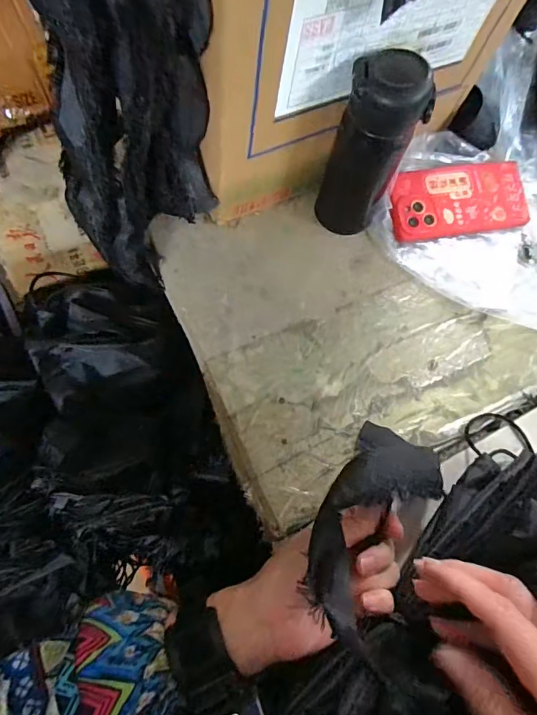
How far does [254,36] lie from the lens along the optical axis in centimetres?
29.4

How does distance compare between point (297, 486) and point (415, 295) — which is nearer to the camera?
point (297, 486)

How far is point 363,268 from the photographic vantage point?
465 mm

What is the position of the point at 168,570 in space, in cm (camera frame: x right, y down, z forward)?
(-15.5, 32.9, 66.2)

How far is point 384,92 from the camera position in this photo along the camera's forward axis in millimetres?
340

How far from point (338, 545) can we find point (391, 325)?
0.800ft

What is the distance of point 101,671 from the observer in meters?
0.255

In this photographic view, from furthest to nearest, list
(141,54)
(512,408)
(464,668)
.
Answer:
1. (512,408)
2. (141,54)
3. (464,668)

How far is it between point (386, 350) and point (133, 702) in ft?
1.122

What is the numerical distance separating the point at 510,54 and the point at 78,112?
0.468m

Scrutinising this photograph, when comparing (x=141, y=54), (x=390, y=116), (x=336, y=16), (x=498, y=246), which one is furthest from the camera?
(x=498, y=246)

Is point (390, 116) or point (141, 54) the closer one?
point (141, 54)

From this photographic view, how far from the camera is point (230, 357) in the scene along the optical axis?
16.23 inches

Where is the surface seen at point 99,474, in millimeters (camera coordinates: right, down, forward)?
(-191, 133, 487)

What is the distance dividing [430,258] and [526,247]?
117 mm

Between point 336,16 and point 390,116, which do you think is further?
point 390,116

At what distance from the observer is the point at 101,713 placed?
0.244 m

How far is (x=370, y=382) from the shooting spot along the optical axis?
421 millimetres

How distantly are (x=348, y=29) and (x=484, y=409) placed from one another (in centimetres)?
34.3

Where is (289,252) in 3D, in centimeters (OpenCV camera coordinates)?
(2.2, -11.0, 46.1)

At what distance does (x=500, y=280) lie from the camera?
0.471 m

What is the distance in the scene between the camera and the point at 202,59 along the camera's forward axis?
12.21 inches

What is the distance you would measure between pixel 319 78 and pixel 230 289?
194 millimetres
